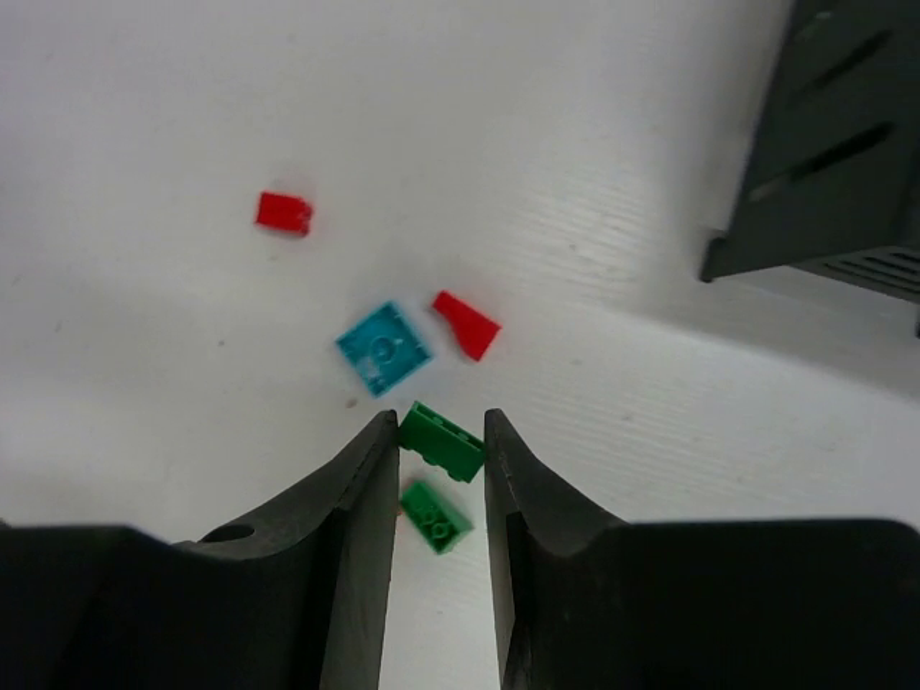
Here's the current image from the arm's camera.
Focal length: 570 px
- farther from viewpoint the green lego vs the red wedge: The red wedge.
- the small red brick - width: 1.7 centimeters.
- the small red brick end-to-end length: 2.4 centimeters.
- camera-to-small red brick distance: 25.6 centimeters.
